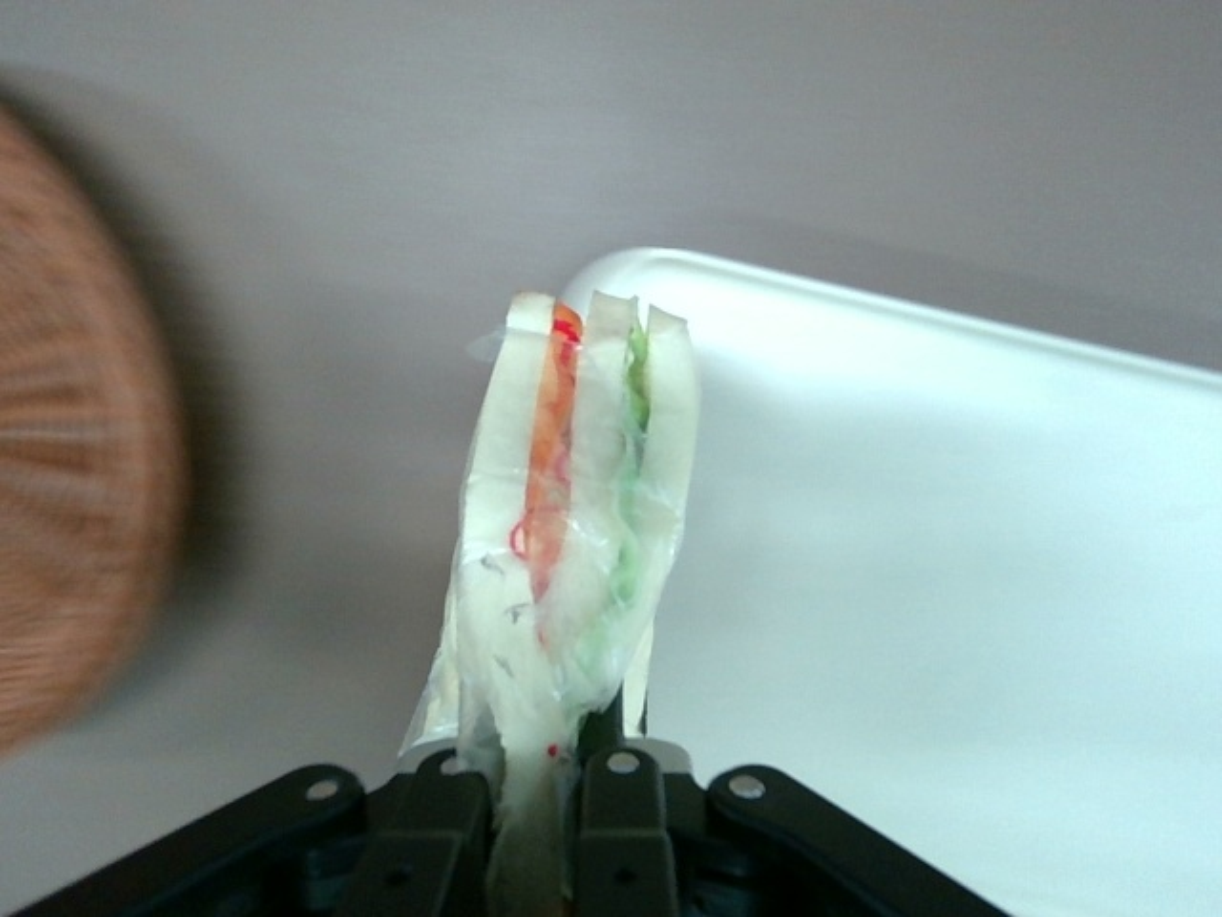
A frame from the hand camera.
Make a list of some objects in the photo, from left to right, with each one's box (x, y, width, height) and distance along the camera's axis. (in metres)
brown wicker basket: [0, 109, 185, 644], 0.298 m
white tray: [567, 250, 655, 667], 0.308 m

